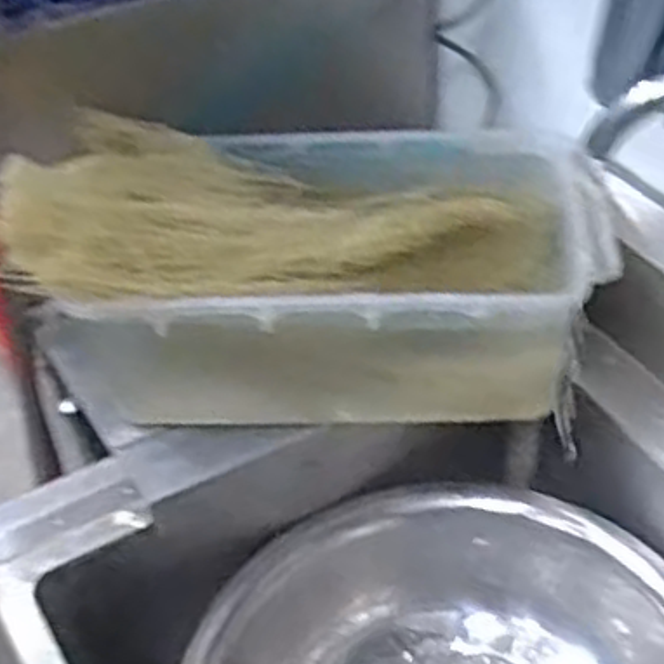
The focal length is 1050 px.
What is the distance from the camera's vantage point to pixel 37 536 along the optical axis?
2.933 feet

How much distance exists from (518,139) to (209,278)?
374 mm

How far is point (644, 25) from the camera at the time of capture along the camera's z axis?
734 mm

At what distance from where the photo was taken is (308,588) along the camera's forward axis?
99.8cm

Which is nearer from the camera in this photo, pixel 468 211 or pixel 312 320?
pixel 312 320

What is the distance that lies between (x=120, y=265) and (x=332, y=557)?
343mm

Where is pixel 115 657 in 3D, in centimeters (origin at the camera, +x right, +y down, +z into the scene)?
(-19.2, 28.9, 92.9)

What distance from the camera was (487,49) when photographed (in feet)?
3.74

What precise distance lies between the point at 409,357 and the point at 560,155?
0.978 feet

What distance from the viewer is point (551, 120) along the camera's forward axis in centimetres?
111.3

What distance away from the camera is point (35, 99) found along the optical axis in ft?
3.37

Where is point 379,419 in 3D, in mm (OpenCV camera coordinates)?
(43, 80, 947)

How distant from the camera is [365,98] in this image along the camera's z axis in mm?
1217

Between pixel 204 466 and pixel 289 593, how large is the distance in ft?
0.54

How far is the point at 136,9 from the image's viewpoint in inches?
40.14

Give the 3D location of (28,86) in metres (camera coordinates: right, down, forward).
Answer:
(-0.273, -0.220, 1.013)

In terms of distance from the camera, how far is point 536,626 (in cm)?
100.4

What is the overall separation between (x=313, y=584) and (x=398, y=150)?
17.09 inches

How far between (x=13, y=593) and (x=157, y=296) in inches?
10.26
